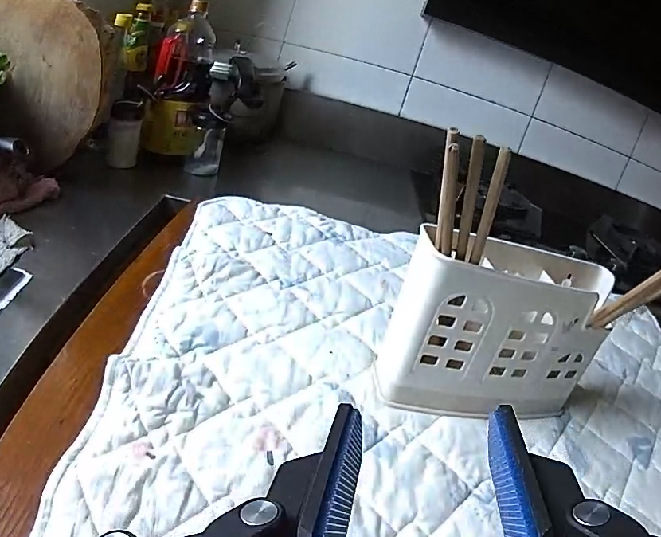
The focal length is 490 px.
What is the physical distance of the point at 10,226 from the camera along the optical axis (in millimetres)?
510

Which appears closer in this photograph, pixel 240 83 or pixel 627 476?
pixel 627 476

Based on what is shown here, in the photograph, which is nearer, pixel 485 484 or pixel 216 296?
pixel 485 484

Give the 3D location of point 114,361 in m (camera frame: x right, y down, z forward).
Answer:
(-0.168, 0.067, 0.347)

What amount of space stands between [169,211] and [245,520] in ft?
2.328

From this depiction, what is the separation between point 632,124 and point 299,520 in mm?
1410

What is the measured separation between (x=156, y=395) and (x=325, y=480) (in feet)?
0.951

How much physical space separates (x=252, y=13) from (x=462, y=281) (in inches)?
40.09

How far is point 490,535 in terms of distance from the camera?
29.2 centimetres

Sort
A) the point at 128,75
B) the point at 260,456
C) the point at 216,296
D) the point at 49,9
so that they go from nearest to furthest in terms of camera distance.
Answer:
the point at 260,456
the point at 216,296
the point at 49,9
the point at 128,75

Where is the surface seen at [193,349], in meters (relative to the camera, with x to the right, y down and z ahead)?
(-0.121, 0.068, 0.412)

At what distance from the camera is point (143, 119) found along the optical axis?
31.02 inches

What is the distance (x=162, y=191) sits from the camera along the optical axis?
29.11 inches

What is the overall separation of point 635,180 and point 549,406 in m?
1.098

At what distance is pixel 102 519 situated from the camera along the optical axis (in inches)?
9.77

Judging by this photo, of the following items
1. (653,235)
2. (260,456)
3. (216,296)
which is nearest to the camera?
(260,456)

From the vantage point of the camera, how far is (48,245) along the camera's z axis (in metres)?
0.529

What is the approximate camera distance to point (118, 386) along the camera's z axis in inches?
13.32

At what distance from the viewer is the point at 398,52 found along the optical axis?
1.111 m

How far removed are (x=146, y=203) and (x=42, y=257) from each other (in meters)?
0.211

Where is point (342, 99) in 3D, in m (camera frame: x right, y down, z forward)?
(0.020, -0.414, 1.166)

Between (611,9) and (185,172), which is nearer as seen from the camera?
(185,172)

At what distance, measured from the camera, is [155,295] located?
0.473 metres
